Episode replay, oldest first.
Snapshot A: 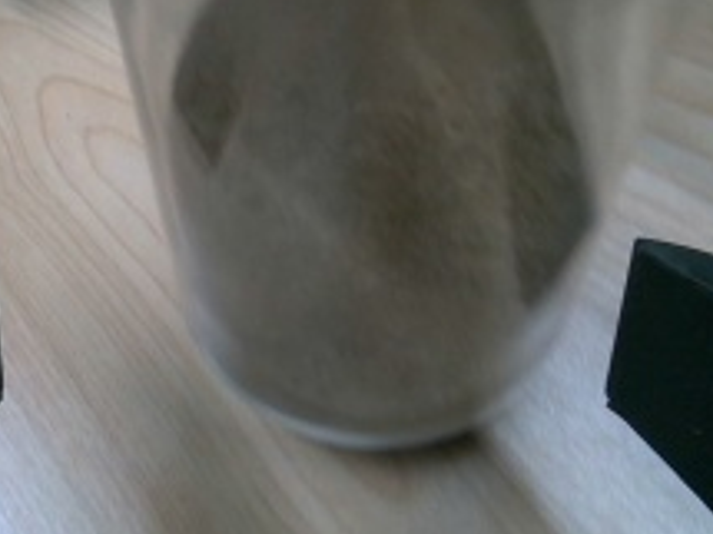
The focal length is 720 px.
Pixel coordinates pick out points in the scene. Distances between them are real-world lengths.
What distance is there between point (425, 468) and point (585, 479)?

22 mm

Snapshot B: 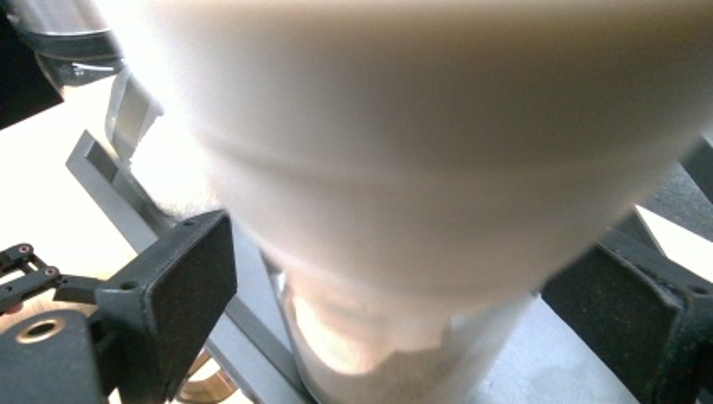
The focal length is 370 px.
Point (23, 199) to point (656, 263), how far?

445 mm

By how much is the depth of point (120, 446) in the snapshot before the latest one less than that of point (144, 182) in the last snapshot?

76 mm

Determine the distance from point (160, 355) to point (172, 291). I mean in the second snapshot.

11 mm

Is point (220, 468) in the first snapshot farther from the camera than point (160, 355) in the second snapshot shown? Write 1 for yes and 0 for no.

1

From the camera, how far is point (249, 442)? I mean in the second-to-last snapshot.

110 mm

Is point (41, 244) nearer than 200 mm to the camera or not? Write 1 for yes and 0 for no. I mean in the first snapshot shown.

1

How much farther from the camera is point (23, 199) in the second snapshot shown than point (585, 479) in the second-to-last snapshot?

220 mm

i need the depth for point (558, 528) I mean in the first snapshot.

107 mm

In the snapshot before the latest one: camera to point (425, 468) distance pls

110 mm

